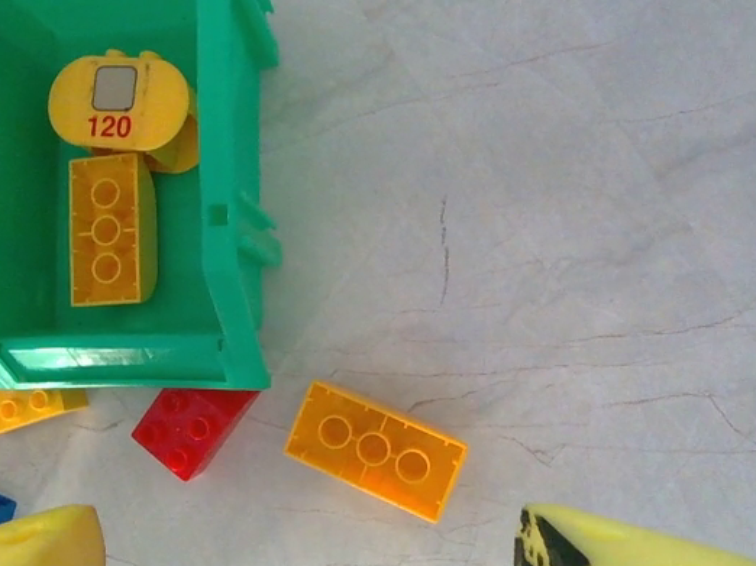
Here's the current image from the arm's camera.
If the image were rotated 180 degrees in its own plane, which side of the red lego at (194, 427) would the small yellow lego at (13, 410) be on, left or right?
right
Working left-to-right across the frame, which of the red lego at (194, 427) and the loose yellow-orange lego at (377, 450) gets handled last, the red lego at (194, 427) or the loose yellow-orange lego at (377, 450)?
the loose yellow-orange lego
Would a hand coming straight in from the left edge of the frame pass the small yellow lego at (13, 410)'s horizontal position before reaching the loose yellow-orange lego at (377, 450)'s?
yes
